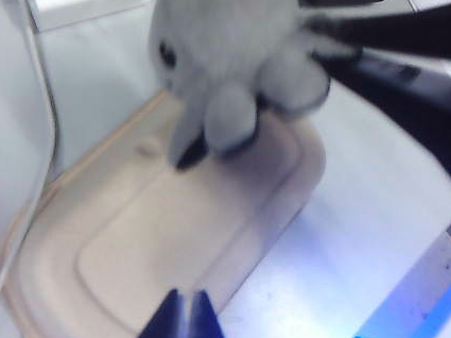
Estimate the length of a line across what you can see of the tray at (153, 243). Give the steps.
Physical size ≈ 10.8 cm
Edge pixels: (95, 149), (227, 303)
Apparent size = sqrt((227 - 95)^2 + (303 - 149)^2) = 203 px
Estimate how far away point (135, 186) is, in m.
0.221
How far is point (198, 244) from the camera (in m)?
0.224
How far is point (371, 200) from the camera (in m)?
0.319
